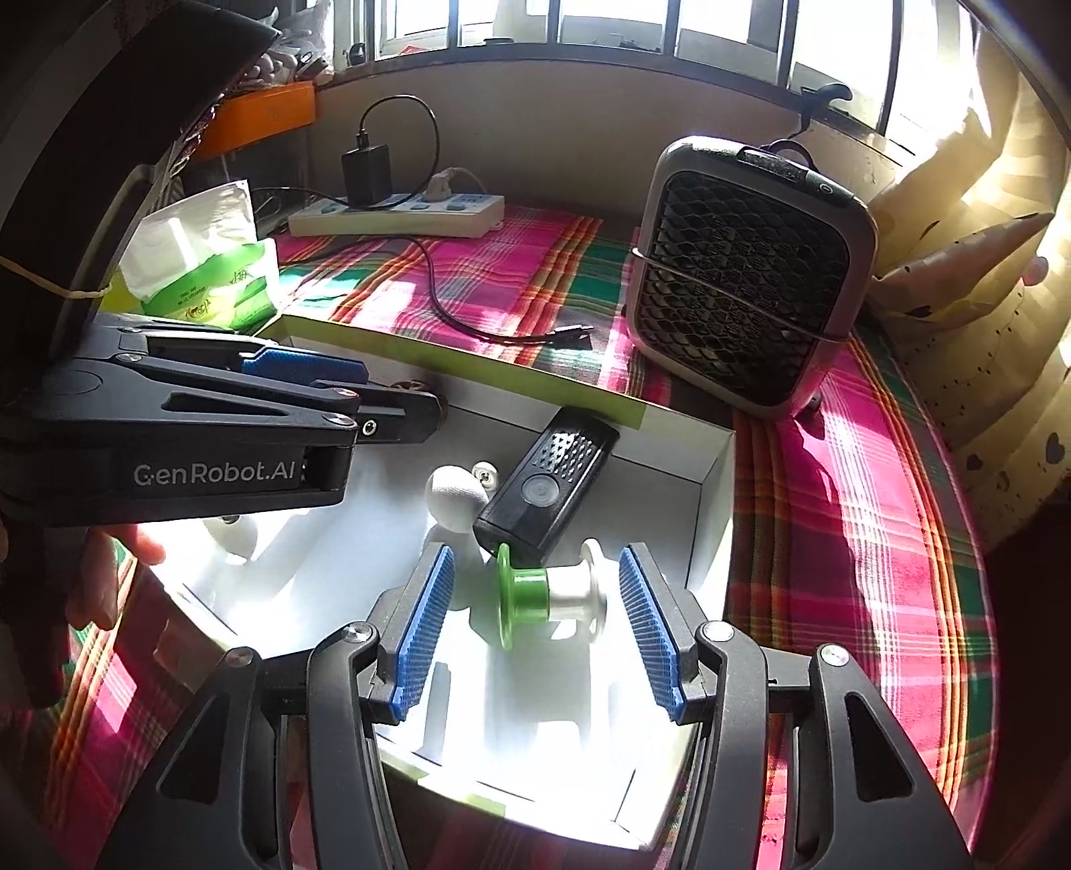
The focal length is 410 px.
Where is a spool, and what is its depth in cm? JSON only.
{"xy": [533, 596], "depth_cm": 11.3}
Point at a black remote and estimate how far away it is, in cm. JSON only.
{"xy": [544, 490], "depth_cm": 14.2}
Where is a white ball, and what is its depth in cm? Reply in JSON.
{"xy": [455, 496], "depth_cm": 14.0}
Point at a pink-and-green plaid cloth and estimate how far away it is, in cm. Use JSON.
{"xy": [853, 542], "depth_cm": 15.4}
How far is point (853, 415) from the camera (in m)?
0.217
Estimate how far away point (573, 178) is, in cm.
42.5
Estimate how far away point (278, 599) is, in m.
0.129
